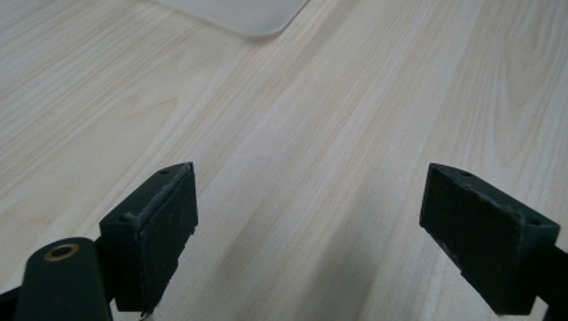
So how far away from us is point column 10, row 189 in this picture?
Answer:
Estimated at 13.6 cm.
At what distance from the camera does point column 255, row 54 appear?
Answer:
Roughly 18.0 cm.
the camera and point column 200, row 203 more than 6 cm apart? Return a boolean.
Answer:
True
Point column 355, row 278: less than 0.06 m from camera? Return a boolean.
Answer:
False
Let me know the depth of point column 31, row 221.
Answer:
About 12.9 cm from the camera.
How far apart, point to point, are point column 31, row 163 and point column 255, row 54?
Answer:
Looks like 13.2 cm.
